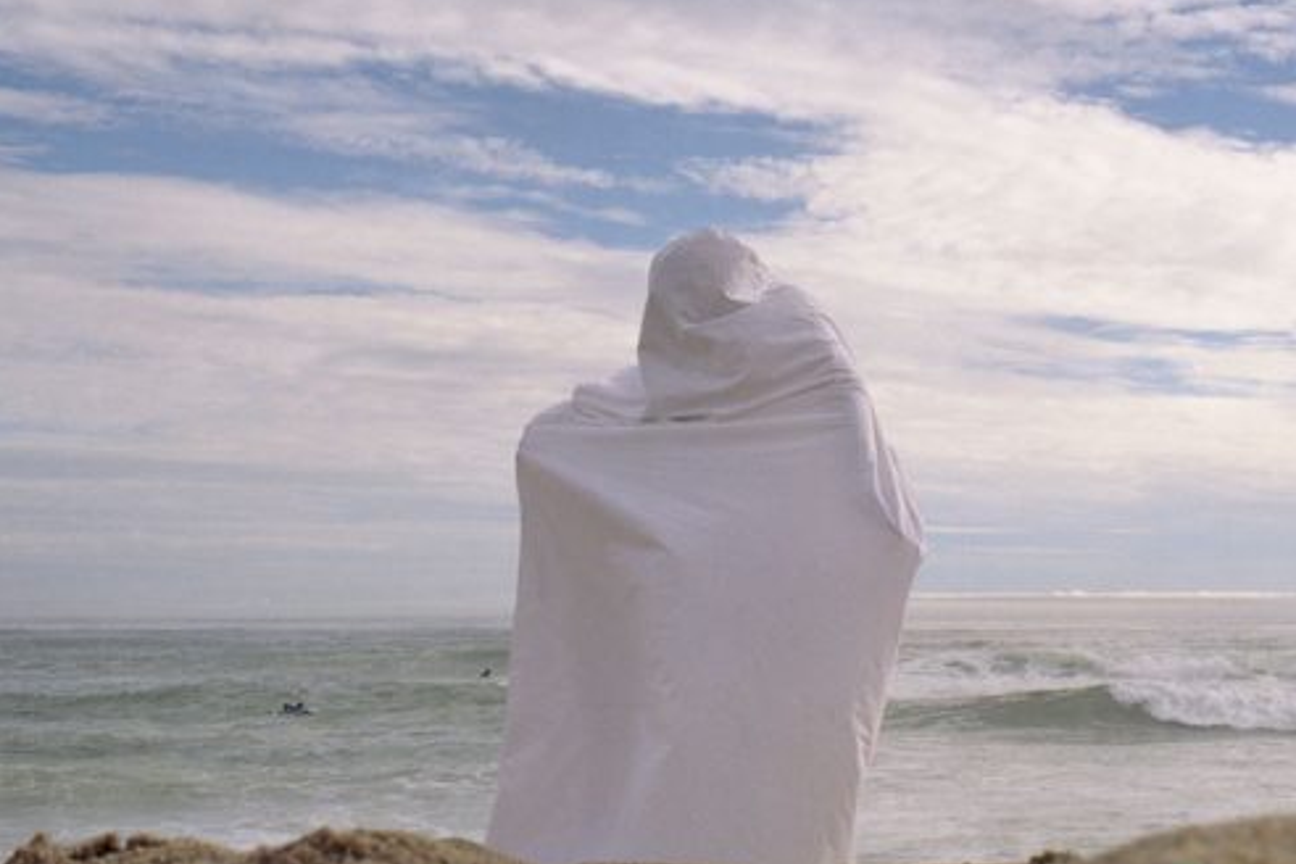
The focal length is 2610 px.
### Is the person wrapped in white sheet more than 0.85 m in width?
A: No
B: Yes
A

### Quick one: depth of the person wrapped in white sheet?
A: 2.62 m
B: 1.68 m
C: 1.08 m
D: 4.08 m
D

